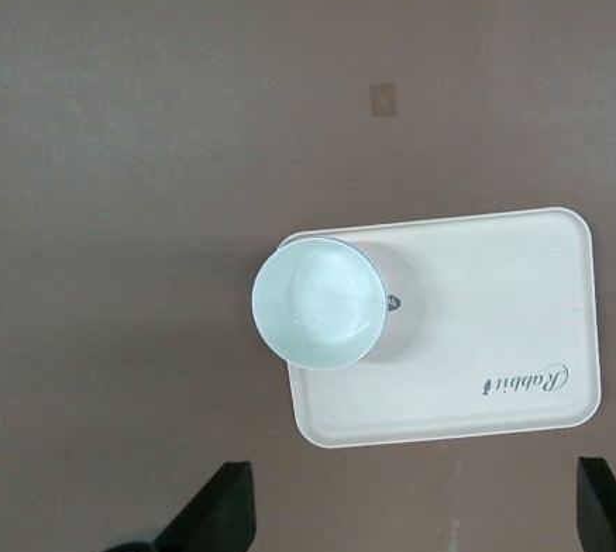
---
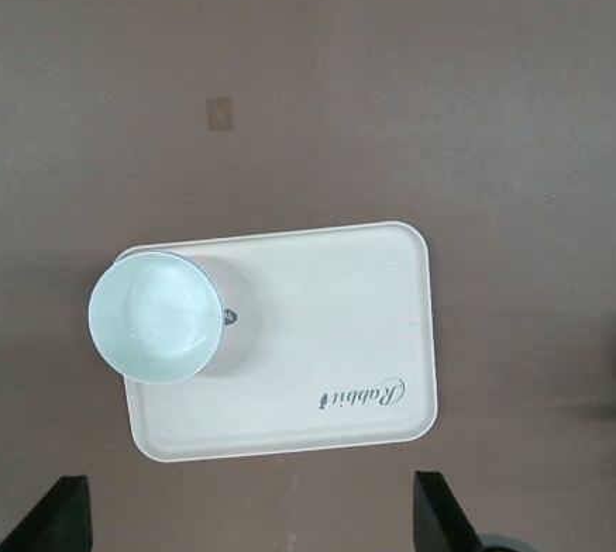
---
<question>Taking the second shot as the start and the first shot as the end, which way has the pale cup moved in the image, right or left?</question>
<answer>right</answer>
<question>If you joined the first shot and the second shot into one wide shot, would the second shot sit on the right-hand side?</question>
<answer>yes</answer>
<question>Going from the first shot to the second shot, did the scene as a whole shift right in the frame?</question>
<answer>no</answer>
